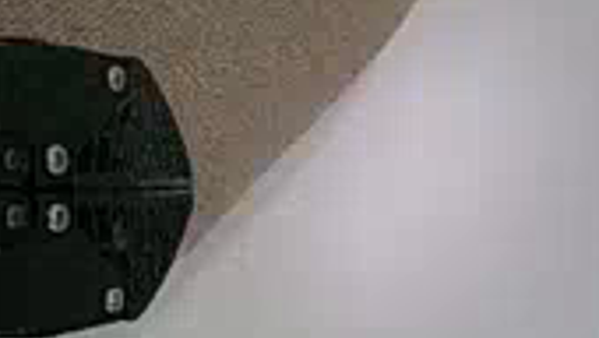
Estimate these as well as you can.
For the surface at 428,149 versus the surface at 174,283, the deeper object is the surface at 428,149.
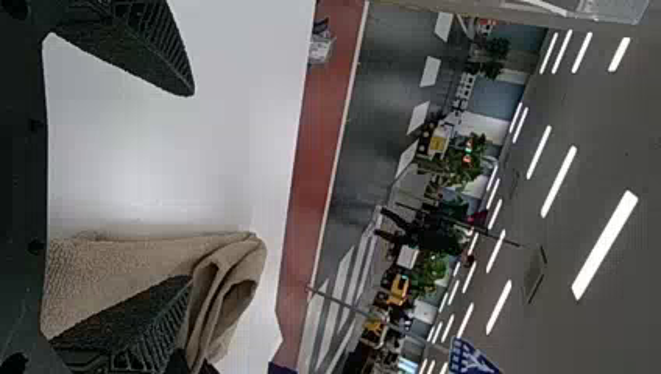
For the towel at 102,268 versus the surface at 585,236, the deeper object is the surface at 585,236.
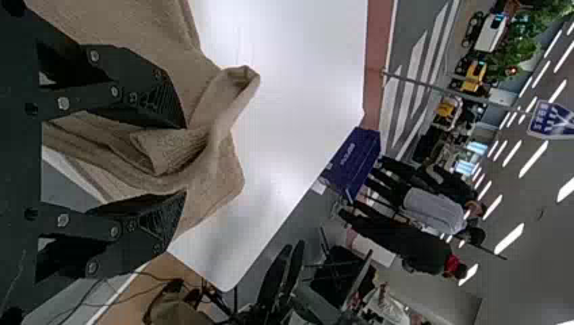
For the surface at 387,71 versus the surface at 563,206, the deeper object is the surface at 563,206.
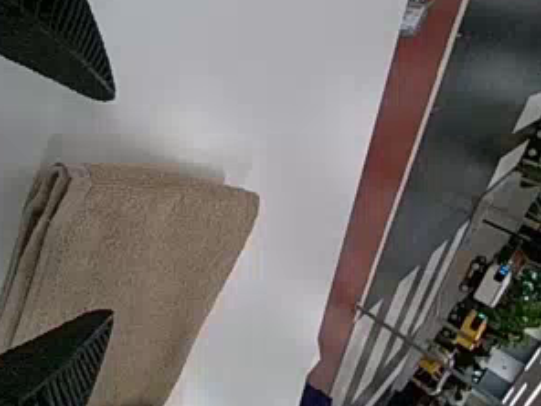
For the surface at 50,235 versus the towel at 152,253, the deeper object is the towel at 152,253.
